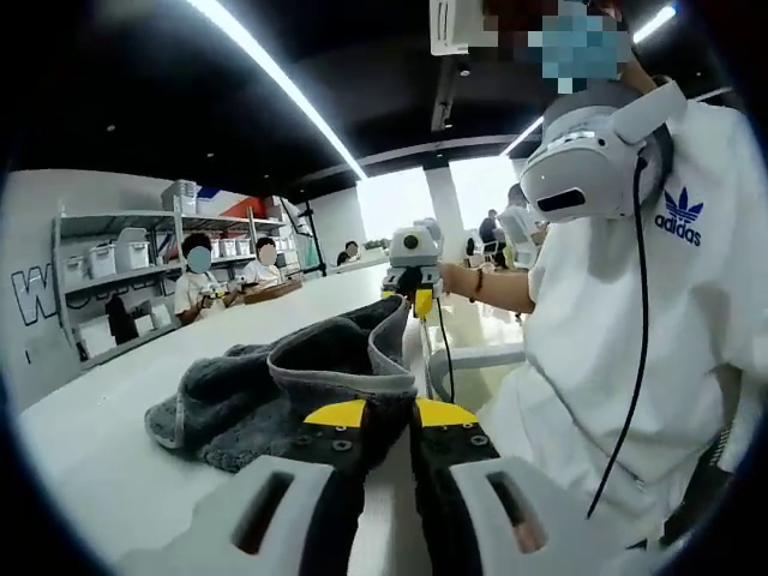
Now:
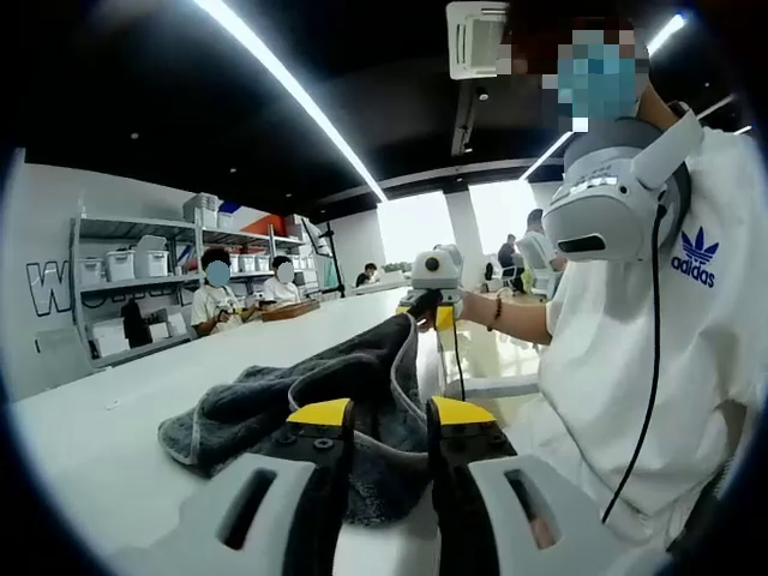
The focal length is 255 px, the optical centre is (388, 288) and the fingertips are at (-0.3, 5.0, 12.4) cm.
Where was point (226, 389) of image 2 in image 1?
[208, 364]
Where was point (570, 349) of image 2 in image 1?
[555, 312]
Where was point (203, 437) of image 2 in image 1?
[187, 417]
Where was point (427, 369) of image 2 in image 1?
[410, 337]
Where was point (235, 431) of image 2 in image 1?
[218, 409]
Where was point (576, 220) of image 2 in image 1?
[554, 175]
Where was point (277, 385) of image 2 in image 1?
[260, 358]
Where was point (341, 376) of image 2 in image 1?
[321, 341]
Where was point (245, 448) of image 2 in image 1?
[230, 427]
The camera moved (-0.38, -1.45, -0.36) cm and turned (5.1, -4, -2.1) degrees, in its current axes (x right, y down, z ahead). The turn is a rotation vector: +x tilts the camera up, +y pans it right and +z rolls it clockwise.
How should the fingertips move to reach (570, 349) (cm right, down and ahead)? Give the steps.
In image 1: (555, 312)
Lens distortion: too large to triangulate
Depth ≈ 23.2 cm
Right of the camera ≈ 21.0 cm
Down from the camera ≈ 7.1 cm
Offset = (right, down, depth) - fingertips = (21.0, 7.1, 23.2) - (-0.3, 5.0, 12.4) = (21.3, 2.1, 10.8) cm
Between the fingers? no
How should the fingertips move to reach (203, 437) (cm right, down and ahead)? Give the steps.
In image 1: (187, 417)
Lens distortion: too large to triangulate
Depth ≈ 14.9 cm
Right of the camera ≈ -16.3 cm
Down from the camera ≈ 13.1 cm
Offset = (right, down, depth) - fingertips = (-16.3, 13.1, 14.9) - (-0.3, 5.0, 12.4) = (-16.0, 8.1, 2.5) cm
Between the fingers? no
